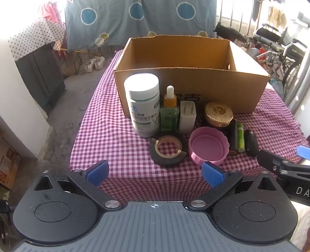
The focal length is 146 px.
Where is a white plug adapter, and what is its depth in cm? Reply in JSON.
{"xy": [187, 117], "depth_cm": 22.6}
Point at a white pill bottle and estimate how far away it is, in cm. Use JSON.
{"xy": [143, 107], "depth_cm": 20.0}
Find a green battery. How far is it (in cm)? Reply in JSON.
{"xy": [240, 139], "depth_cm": 22.9}
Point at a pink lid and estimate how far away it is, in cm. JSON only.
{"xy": [208, 148], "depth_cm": 23.0}
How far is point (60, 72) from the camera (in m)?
1.035
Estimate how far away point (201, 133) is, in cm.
24.1
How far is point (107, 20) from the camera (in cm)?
114.5
